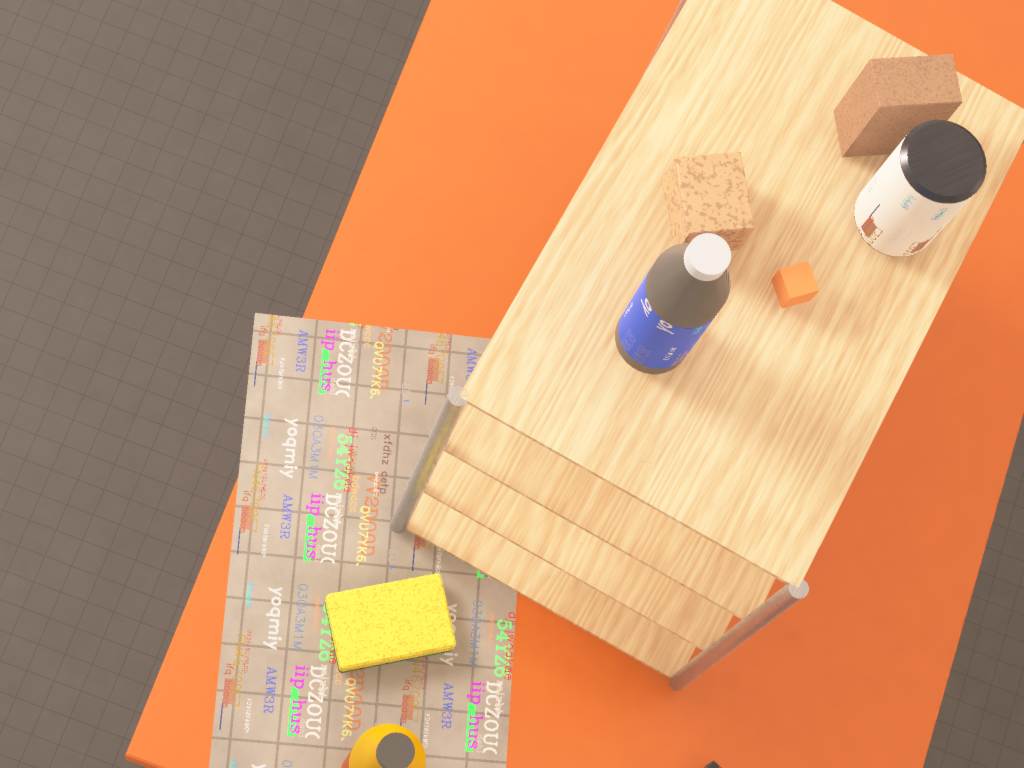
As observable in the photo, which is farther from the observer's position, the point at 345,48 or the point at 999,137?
the point at 345,48

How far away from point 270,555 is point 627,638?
329 millimetres

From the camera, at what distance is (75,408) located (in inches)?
112.75

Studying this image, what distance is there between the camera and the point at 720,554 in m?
1.86

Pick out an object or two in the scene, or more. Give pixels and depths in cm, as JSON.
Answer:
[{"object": "box", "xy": [708, 198], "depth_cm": 174.6}, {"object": "sponge", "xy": [389, 622], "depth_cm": 204.9}]

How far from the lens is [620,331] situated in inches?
68.23

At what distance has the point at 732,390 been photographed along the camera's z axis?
1.75 metres

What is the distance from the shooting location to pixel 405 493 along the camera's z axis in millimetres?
1984

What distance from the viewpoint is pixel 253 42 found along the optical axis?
3044mm

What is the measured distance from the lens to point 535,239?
2.20 metres

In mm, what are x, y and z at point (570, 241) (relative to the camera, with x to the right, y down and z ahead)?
(44, -108, 1771)

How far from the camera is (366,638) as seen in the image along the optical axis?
2.04 metres

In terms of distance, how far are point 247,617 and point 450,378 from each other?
0.29 metres

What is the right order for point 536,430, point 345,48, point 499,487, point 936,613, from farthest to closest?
point 345,48
point 936,613
point 499,487
point 536,430

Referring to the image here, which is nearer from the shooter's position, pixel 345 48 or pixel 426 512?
pixel 426 512

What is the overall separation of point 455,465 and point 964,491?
0.52m

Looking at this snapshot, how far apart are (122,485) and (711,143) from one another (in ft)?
4.09

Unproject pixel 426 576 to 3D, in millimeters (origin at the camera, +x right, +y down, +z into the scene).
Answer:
(-76, 171, 2068)
